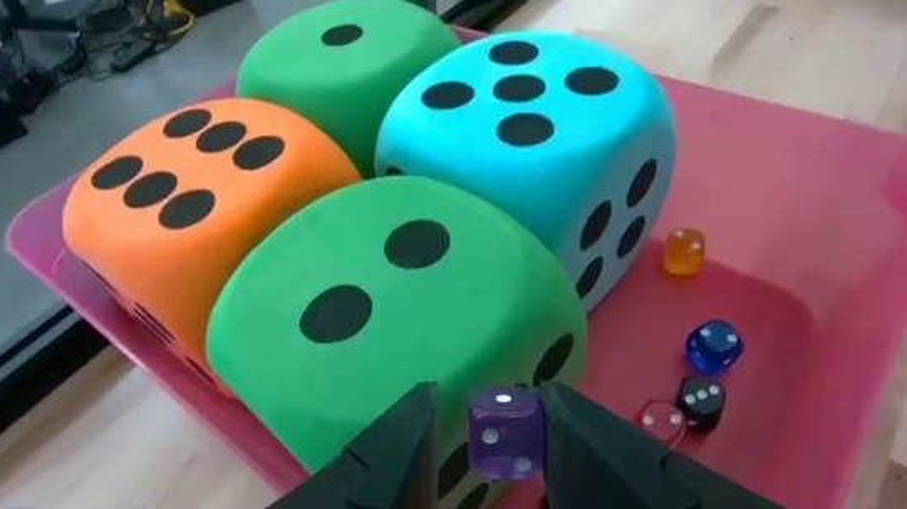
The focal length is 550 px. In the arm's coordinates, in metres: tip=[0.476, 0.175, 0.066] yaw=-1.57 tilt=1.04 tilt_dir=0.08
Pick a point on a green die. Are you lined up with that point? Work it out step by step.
Green die: at (401, 292)
Going straight down, the gripper lands at: (492, 401)
Error right in the picture ~ -0.019 m
Error up in the picture ~ 0.029 m
Picture right, in the arm's axes = (cos(yaw), sin(yaw)) = (cos(-1.57), sin(-1.57)) = (0.001, -1.000)
Picture up, in the arm's axes = (-sin(yaw), cos(yaw)) = (1.000, 0.001)
Move = error right * picture right + error up * picture up = -0.019 * (0.001, -1.000) + 0.029 * (1.000, 0.001) = (0.029, 0.019) m
Goal = tip + move = (0.476, 0.175) + (0.029, 0.019) = (0.505, 0.194) m
Length of the move = sqrt(0.029**2 + 0.019**2) = 0.035 m
Lined up (within 0.02 m)? 0.035 >= 0.02, so no
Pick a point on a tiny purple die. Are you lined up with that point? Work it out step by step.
Tiny purple die: at (507, 419)
Going straight down, the gripper lands at: (492, 401)
Error right in the picture ~ 0.003 m
Error up in the picture ~ -0.008 m
Picture right, in the arm's axes = (cos(yaw), sin(yaw)) = (cos(-1.57), sin(-1.57)) = (0.001, -1.000)
Picture up, in the arm's axes = (-sin(yaw), cos(yaw)) = (1.000, 0.001)
Move = error right * picture right + error up * picture up = 0.003 * (0.001, -1.000) + (-0.008) * (1.000, 0.001) = (-0.008, -0.003) m
Goal = tip + move = (0.476, 0.175) + (-0.008, -0.003) = (0.468, 0.172) m
Length of the move = sqrt((-0.008)**2 + (-0.003)**2) = 0.009 m
Lined up (within 0.02 m)? 0.009 < 0.02, so yes
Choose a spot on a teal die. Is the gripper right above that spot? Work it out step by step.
Teal die: at (528, 119)
Going straight down, the gripper lands at: (492, 401)
Error right in the picture ~ 0.017 m
Error up in the picture ~ 0.093 m
Picture right, in the arm's axes = (cos(yaw), sin(yaw)) = (cos(-1.57), sin(-1.57)) = (0.001, -1.000)
Picture up, in the arm's axes = (-sin(yaw), cos(yaw)) = (1.000, 0.001)
Move = error right * picture right + error up * picture up = 0.017 * (0.001, -1.000) + 0.093 * (1.000, 0.001) = (0.093, -0.017) m
Goal = tip + move = (0.476, 0.175) + (0.093, -0.017) = (0.569, 0.158) m
Length of the move = sqrt(0.093**2 + (-0.017)**2) = 0.095 m
Lined up (within 0.02 m)? 0.095 >= 0.02, so no
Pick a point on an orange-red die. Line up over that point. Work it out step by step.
Orange-red die: at (196, 185)
Going straight down, the gripper lands at: (492, 401)
Error right in the picture ~ -0.084 m
Error up in the picture ~ 0.077 m
Picture right, in the arm's axes = (cos(yaw), sin(yaw)) = (cos(-1.57), sin(-1.57)) = (0.001, -1.000)
Picture up, in the arm's axes = (-sin(yaw), cos(yaw)) = (1.000, 0.001)
Move = error right * picture right + error up * picture up = -0.084 * (0.001, -1.000) + 0.077 * (1.000, 0.001) = (0.077, 0.084) m
Goal = tip + move = (0.476, 0.175) + (0.077, 0.084) = (0.553, 0.259) m
Length of the move = sqrt(0.077**2 + 0.084**2) = 0.114 m
Lined up to begin with (within 0.02 m)? 0.114 >= 0.02, so no
